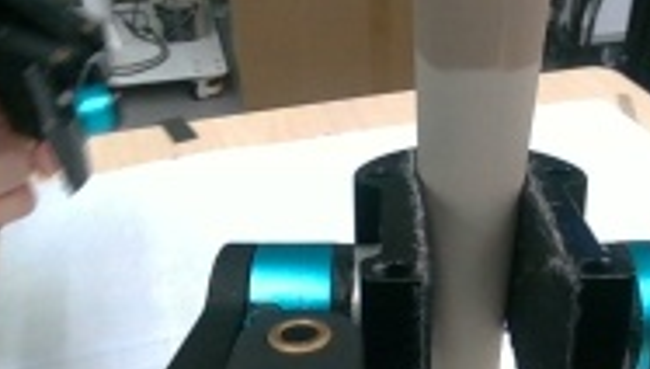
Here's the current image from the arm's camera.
Q: which one closer to camera, the point at (x=53, y=71) or the point at (x=491, y=71)?
[1] the point at (x=491, y=71)
[2] the point at (x=53, y=71)
A: [1]
Q: Is the point at (x=290, y=78) in excess of 92cm from the lens?
[1] Yes
[2] No
A: [1]
Q: Can you see whether the point at (x=99, y=5) or the point at (x=359, y=116) is farther from the camera?
[1] the point at (x=359, y=116)
[2] the point at (x=99, y=5)
A: [2]
Q: Identify whichever of the point at (x=644, y=60) and the point at (x=241, y=349) lies farther from the camera.
[1] the point at (x=644, y=60)
[2] the point at (x=241, y=349)
A: [1]
